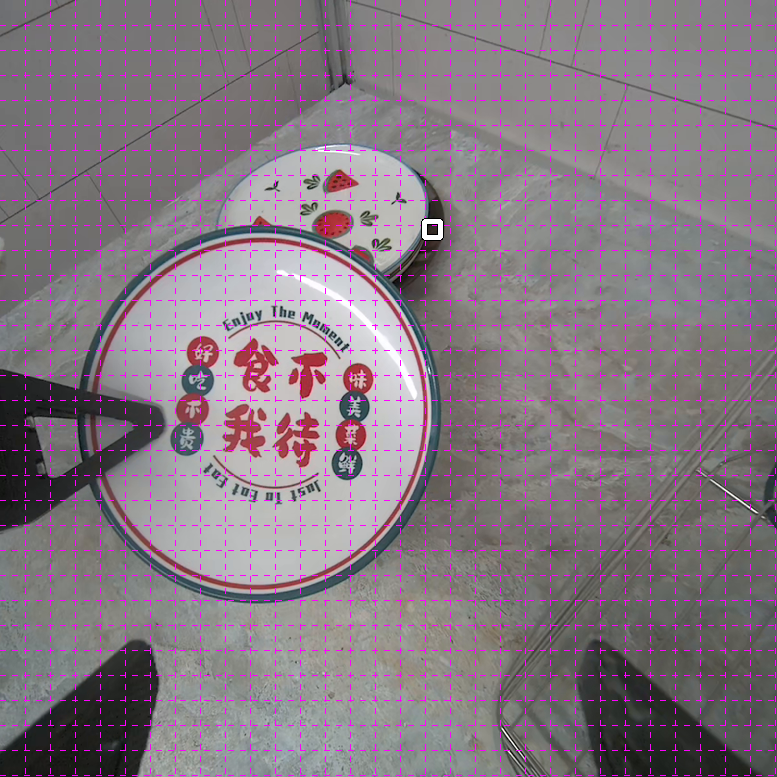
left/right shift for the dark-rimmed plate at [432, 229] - right 7.9 cm
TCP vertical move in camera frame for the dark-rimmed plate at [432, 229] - up
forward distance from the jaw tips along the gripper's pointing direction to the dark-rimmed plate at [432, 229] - 38.6 cm
